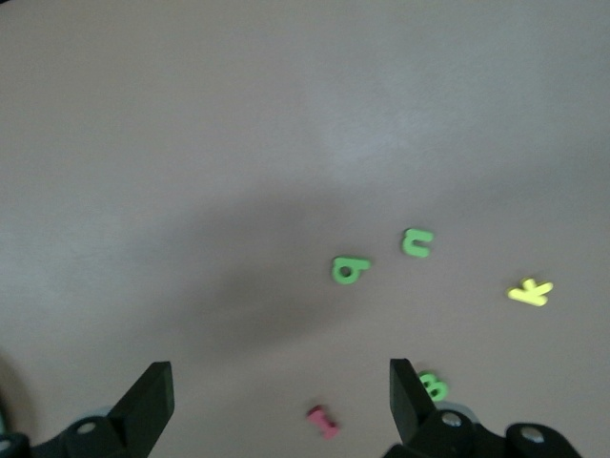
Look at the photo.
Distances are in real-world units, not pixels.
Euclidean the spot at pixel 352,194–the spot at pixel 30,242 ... 31.3 centimeters
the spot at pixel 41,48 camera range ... 32.8 centimeters
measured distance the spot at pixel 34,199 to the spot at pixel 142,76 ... 15.8 centimeters
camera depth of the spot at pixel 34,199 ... 34.8 centimeters
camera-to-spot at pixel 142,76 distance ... 32.7 centimeters
